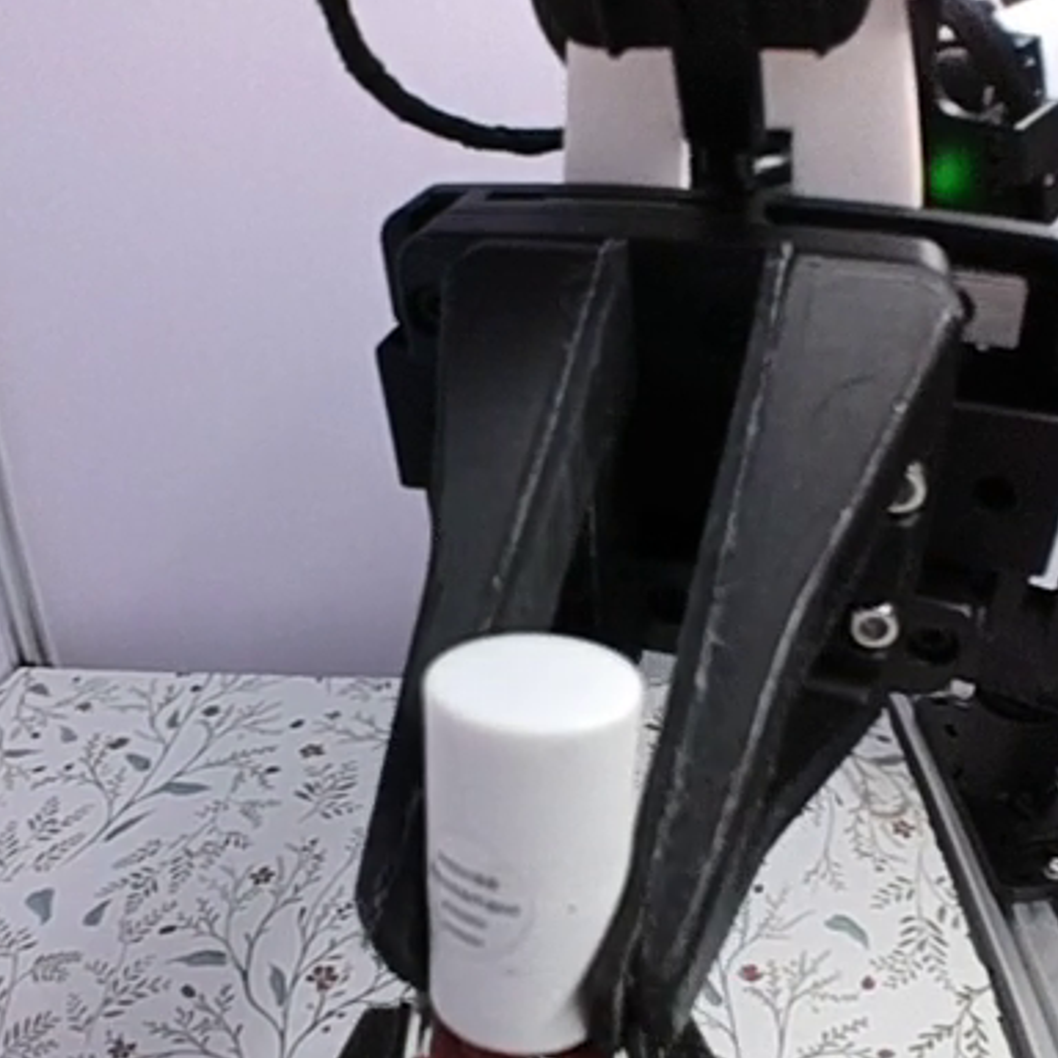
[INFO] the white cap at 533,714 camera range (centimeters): 6.1
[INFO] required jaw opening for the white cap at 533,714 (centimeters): 1.5
